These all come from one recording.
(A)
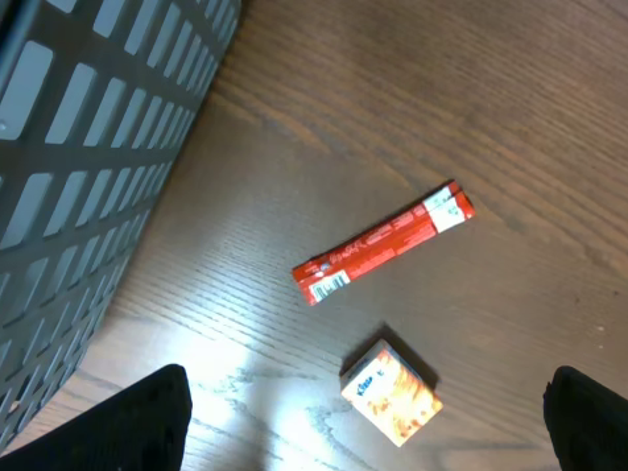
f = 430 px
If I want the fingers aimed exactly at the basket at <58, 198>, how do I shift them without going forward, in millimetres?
Left by 108 mm, then up by 19 mm
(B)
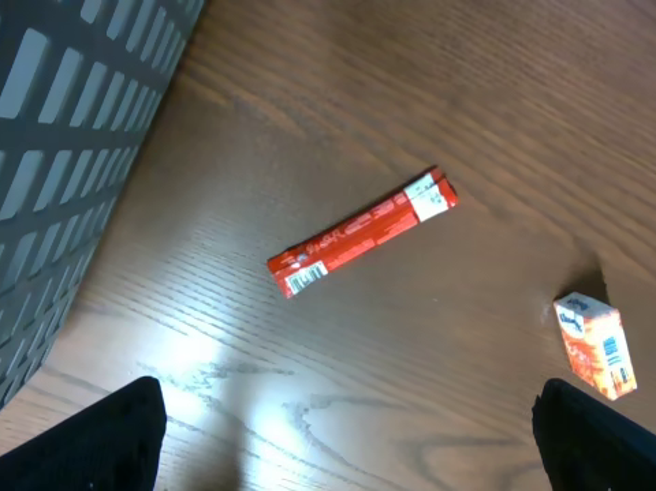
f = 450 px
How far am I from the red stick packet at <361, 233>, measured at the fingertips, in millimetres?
259 mm
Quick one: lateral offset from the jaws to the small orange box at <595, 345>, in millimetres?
Right by 195 mm
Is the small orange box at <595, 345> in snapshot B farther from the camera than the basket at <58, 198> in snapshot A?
Yes
